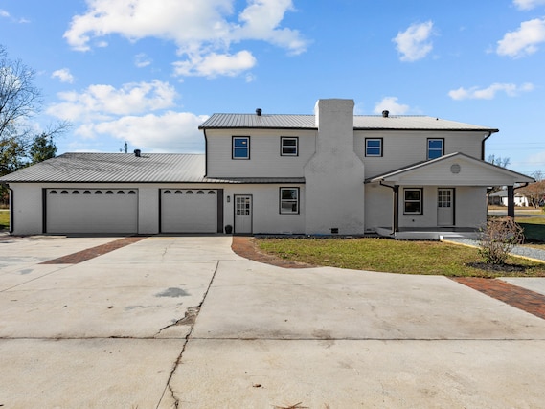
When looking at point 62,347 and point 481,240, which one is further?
point 481,240

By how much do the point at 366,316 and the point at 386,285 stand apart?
2.20 m

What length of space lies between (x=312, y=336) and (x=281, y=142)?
49.8 ft

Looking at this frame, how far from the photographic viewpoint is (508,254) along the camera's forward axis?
408 inches

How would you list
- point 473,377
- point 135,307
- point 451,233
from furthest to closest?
point 451,233 → point 135,307 → point 473,377

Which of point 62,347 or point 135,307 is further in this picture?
point 135,307

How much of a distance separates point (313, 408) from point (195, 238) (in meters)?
13.7

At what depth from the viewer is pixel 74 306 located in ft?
18.7

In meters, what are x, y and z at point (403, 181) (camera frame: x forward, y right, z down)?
(16.27, 6.48, -1.14)

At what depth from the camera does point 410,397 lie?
317 cm

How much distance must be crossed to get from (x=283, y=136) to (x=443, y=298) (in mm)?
13783

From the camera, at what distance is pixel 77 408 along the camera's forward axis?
9.38 feet

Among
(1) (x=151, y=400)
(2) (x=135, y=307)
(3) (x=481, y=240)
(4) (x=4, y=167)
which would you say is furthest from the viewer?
(4) (x=4, y=167)

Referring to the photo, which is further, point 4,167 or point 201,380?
point 4,167

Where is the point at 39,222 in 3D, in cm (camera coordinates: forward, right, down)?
(1822, -1348, 106)

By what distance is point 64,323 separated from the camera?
16.0 feet

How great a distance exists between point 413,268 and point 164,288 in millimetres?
6687

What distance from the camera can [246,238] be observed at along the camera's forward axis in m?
16.5

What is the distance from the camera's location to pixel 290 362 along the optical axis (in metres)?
3.80

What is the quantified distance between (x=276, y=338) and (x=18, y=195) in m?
20.1

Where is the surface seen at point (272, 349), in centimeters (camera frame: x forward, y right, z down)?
(415, 0, 185)

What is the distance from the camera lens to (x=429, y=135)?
63.7ft

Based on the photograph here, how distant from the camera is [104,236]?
17.1 metres
